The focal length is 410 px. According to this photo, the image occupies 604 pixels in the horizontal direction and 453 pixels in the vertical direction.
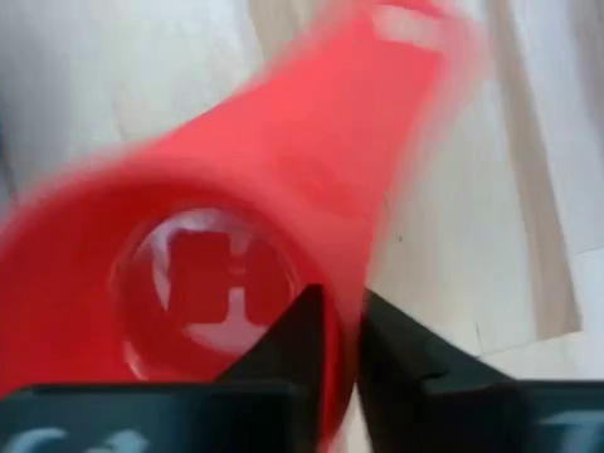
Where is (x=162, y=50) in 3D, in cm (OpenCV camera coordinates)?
(-4.6, -5.8, 13.3)

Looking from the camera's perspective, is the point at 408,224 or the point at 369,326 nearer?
the point at 369,326

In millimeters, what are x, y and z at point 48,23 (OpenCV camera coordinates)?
(-84, -67, 132)

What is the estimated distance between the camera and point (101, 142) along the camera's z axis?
13.5 cm

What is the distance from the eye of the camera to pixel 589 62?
0.13 metres

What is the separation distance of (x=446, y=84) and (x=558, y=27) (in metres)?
0.04

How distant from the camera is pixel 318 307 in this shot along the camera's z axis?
0.287 ft

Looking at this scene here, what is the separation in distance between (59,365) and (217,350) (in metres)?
0.05

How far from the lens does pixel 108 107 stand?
5.28 inches

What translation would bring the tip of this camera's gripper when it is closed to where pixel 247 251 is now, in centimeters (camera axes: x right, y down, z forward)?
(-2.6, -1.2, 2.2)

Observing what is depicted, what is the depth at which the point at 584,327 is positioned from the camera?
0.14m

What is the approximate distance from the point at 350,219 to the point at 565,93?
0.09 m

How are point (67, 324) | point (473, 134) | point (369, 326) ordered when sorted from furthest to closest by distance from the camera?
point (473, 134)
point (67, 324)
point (369, 326)

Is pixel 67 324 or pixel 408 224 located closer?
pixel 67 324

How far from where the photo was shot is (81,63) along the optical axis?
133 mm

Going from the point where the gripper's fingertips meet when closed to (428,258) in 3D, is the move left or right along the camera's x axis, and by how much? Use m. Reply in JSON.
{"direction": "right", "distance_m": 0.034}

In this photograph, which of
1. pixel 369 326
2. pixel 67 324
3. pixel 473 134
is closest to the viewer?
pixel 369 326

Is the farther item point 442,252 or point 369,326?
point 442,252

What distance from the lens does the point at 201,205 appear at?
0.419ft

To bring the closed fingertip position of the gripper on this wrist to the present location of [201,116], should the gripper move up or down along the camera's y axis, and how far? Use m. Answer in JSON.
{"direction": "up", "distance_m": 0.053}

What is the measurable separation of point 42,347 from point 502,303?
14.1 centimetres

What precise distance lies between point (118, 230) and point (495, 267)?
12.1cm

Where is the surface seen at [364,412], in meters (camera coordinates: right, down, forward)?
(0.013, 0.039, 0.085)

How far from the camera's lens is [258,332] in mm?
134

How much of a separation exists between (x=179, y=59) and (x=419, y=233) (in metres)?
0.10

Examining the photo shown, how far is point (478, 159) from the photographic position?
5.30 inches

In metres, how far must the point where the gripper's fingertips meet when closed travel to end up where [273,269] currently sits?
0.03
